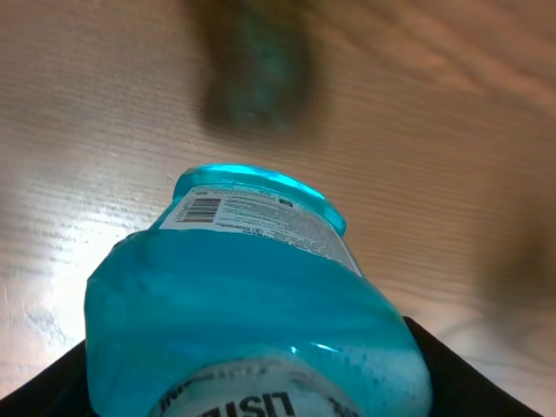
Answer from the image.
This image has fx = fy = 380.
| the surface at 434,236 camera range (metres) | 0.31 |
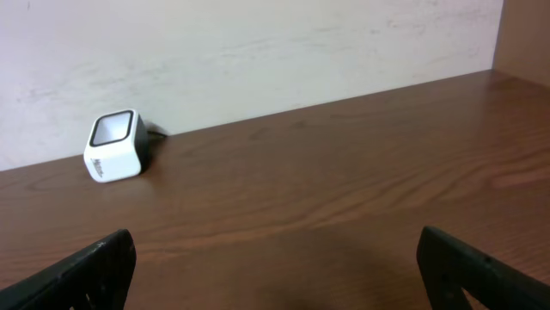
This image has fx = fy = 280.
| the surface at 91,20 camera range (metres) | 0.47 |
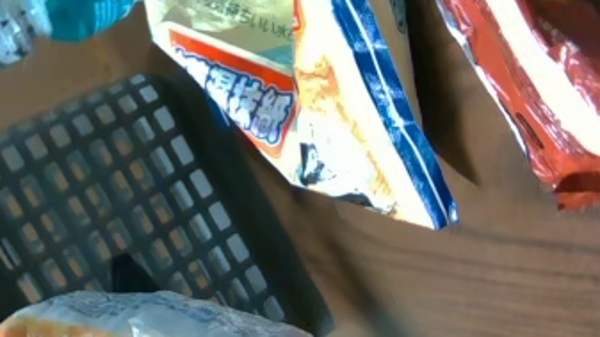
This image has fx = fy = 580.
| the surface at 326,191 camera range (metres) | 0.28 |
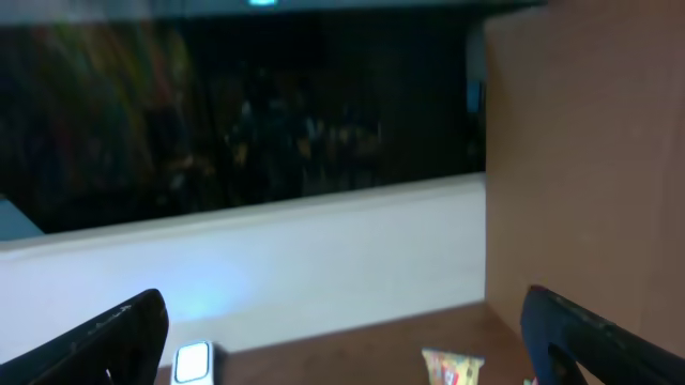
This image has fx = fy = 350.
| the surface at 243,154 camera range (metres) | 0.76 |
